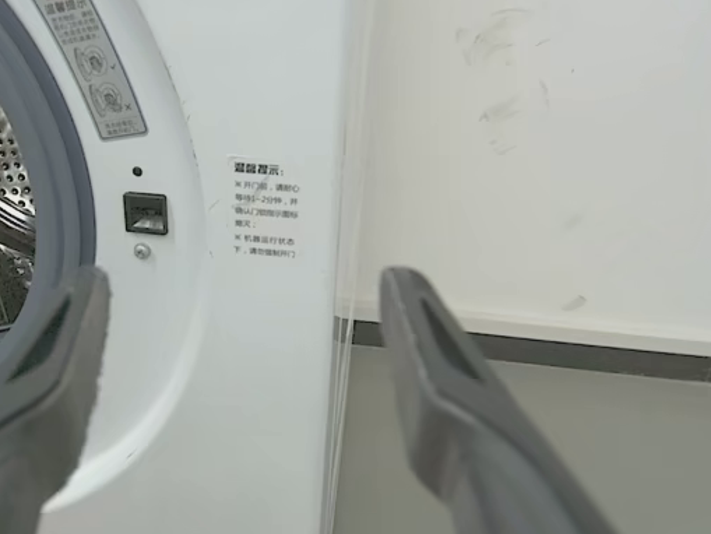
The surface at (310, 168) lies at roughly 30.4 cm from the camera.
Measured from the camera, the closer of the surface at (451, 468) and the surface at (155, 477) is the surface at (451, 468).
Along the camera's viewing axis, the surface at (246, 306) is 34.1 cm out.
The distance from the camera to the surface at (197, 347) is 35.7 cm.
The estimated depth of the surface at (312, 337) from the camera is 34.8 cm.
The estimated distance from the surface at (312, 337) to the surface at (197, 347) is 6.2 cm.
